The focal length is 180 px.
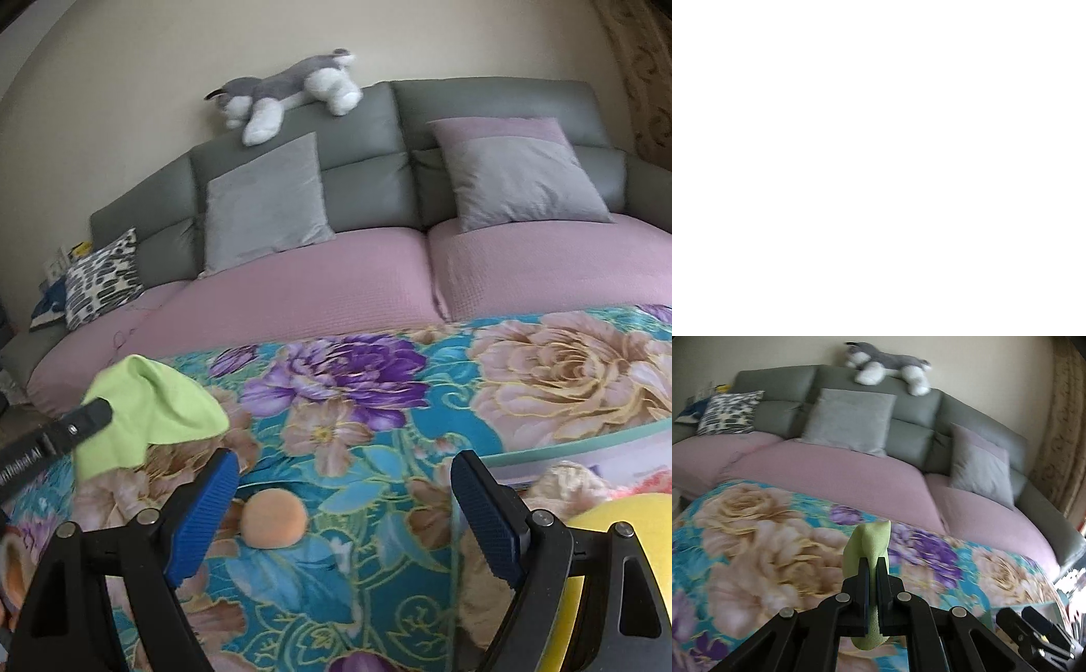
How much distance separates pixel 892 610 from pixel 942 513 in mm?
555

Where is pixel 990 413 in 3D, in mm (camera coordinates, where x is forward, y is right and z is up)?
(1057, 869, 717)

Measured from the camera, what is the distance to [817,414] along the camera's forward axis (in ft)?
2.468

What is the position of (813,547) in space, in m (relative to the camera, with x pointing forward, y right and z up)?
(0.270, -0.107, -0.070)

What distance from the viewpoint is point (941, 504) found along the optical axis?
2.080 feet

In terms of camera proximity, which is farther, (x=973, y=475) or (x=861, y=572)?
(x=973, y=475)

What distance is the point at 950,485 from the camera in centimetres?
76.6

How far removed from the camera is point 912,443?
35.62 inches

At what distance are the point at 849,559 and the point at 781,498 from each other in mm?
304

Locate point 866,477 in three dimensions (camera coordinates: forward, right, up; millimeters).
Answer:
(558, -38, 82)

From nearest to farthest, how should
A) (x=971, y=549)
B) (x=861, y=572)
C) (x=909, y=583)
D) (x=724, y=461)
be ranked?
1. (x=861, y=572)
2. (x=909, y=583)
3. (x=971, y=549)
4. (x=724, y=461)

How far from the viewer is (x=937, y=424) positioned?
0.955 metres

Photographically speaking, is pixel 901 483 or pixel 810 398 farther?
pixel 810 398

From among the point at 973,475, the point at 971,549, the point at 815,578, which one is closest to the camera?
the point at 815,578

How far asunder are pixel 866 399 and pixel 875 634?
0.945 meters

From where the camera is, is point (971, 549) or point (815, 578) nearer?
point (815, 578)

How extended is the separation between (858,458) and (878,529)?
0.587 m

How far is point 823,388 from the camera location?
82.4 centimetres

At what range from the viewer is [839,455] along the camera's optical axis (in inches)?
25.70

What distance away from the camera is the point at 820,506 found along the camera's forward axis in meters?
0.374

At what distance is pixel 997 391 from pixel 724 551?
171.4cm

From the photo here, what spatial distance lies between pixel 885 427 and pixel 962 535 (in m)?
0.604

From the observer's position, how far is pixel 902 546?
336 millimetres
